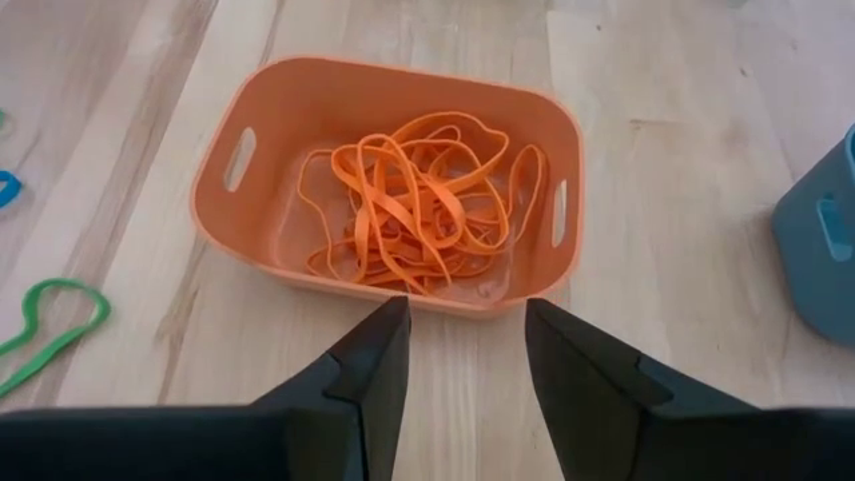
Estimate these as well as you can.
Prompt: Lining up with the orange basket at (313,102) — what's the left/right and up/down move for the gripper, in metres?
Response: left by 0.070m, then up by 0.046m

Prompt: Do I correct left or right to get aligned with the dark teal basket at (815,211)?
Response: right

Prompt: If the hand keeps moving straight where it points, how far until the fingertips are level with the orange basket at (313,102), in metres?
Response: approx. 0.135m

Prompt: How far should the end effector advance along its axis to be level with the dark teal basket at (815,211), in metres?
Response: approx. 0.100m

